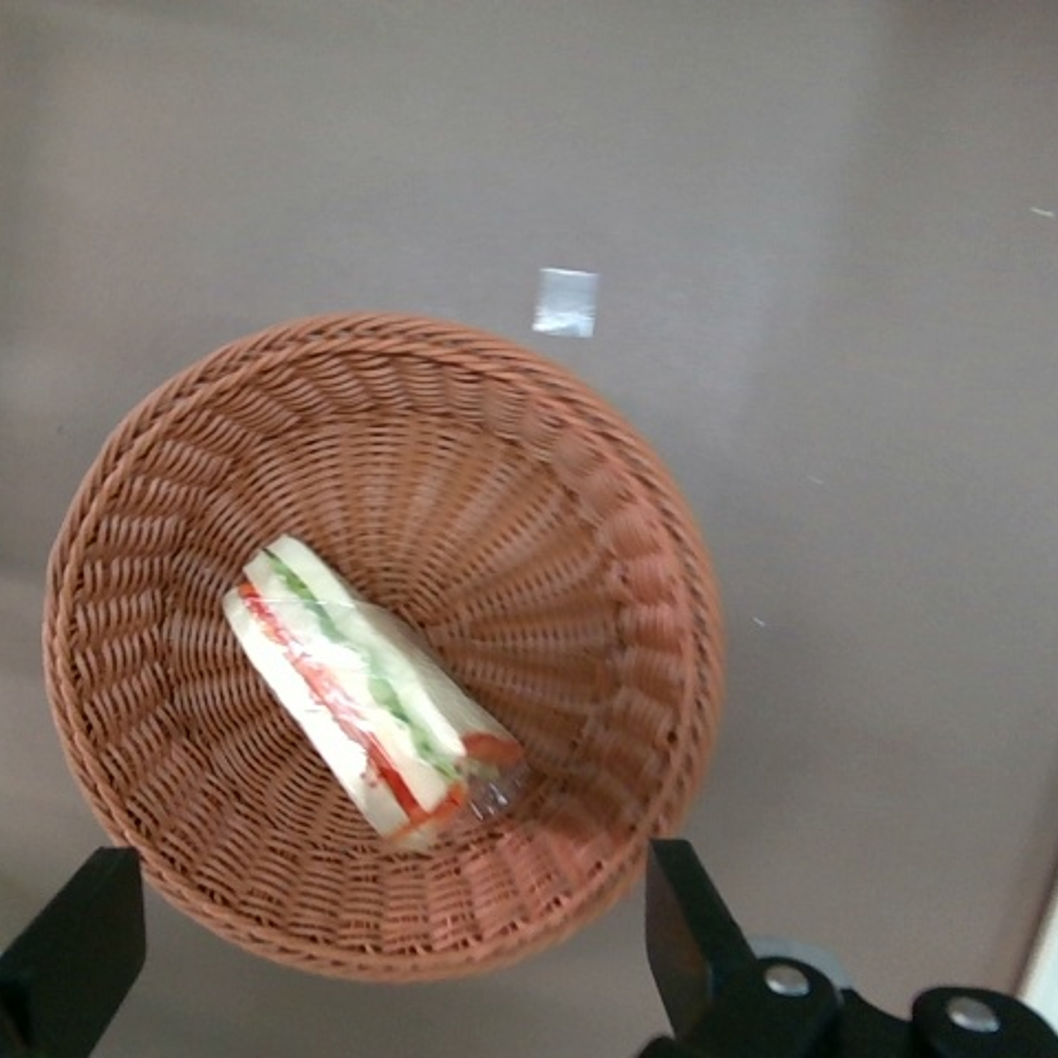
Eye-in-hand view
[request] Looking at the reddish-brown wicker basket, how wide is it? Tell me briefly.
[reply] roughly 0.292 m
